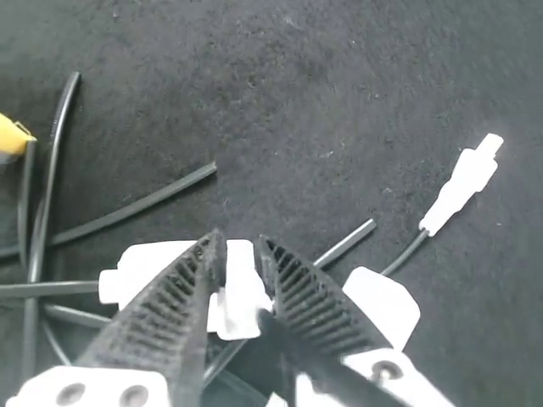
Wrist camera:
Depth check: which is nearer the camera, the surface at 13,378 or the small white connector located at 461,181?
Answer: The surface at 13,378.
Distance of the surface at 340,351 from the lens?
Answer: 8.3 cm.
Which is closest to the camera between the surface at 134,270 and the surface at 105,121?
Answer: The surface at 134,270.
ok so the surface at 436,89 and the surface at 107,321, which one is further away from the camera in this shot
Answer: The surface at 436,89.
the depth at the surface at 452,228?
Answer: 17.6 cm.
